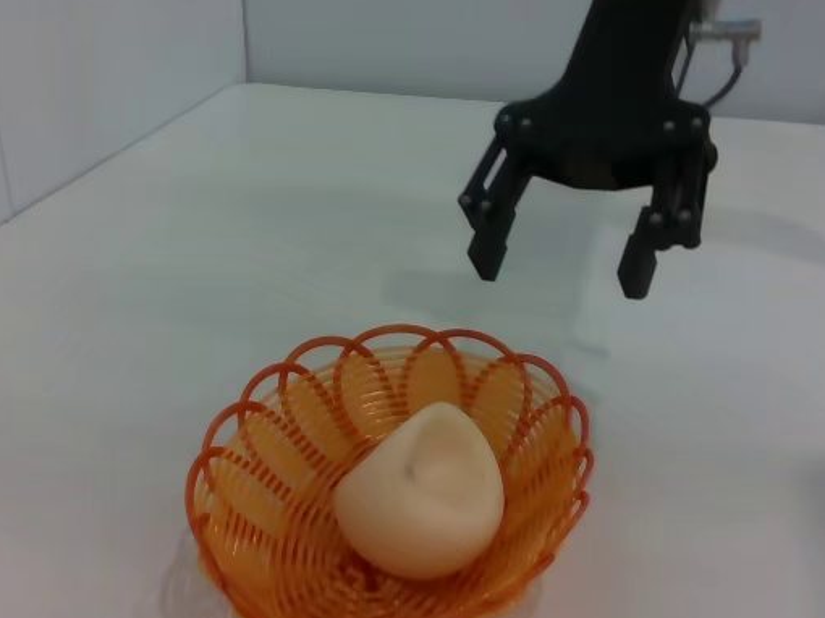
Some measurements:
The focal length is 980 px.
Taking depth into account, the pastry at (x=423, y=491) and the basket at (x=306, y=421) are eight centimetres apart.
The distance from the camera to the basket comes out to forty centimetres.
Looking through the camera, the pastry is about thirty-four centimetres away.
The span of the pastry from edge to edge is six centimetres.
